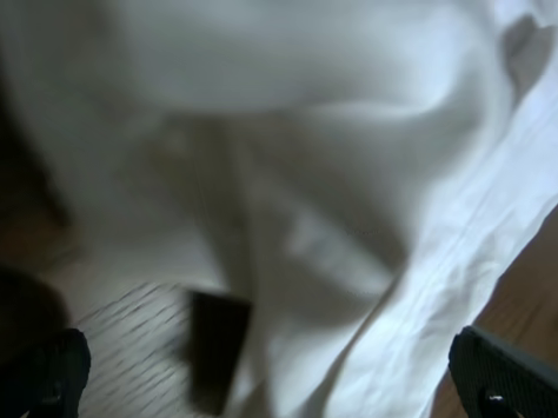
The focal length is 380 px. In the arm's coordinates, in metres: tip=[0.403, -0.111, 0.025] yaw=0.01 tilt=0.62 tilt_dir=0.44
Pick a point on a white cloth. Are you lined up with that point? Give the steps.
White cloth: at (317, 154)
Where the gripper would land if lowered straight down: (207, 295)
Error right in the picture ≈ 0.041 m
Error up in the picture ≈ 0.045 m
Picture right, in the arm's axes = (cos(yaw), sin(yaw)) = (cos(0.01), sin(0.01)) = (1.000, 0.010)
Picture up, in the arm's axes = (-sin(yaw), cos(yaw)) = (-0.010, 1.000)
Move = error right × picture right + error up × picture up = 0.041 × (1.000, 0.010) + 0.045 × (-0.010, 1.000) = (0.041, 0.045) m
Target = tip + move = (0.403, -0.111) + (0.041, 0.045) = (0.444, -0.066) m
Distance to move = √(0.041² + 0.045²) = 0.061 m
Lined up (within 0.02 m)? 0.061 ≥ 0.02, so no
